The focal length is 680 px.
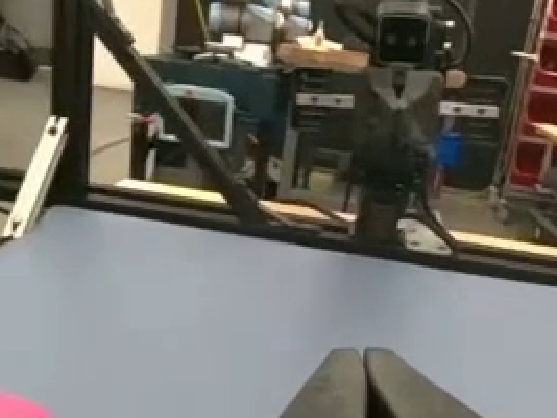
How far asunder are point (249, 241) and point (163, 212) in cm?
10.6

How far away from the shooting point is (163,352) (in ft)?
1.579

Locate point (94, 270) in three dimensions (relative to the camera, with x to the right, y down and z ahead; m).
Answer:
(-0.163, 0.055, 0.604)

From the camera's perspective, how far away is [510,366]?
0.519 meters

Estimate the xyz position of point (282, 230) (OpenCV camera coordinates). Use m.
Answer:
(0.005, 0.025, 0.739)

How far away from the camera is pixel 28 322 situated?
19.65 inches

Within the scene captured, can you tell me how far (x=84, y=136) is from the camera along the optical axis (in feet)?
2.520

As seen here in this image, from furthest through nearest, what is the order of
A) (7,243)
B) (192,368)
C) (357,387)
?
(7,243) → (192,368) → (357,387)

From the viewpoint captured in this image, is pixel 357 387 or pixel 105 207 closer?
pixel 357 387

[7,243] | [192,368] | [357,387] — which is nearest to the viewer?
[357,387]

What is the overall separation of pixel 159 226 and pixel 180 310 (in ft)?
0.668

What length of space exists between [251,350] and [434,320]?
0.180 meters

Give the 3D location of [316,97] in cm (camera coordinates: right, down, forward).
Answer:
(3.3, -9.6, 59.6)

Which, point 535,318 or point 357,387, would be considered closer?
point 357,387

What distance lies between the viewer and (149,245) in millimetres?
676

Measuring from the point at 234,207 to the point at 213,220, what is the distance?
0.101ft

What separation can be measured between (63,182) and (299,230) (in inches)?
10.56

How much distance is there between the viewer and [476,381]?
0.491 meters

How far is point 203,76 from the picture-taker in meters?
2.278

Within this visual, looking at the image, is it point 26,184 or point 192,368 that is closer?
point 192,368

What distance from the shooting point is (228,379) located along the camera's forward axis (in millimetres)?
457

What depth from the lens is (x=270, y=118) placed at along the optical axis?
7.351ft

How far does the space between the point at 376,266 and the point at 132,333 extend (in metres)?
0.291
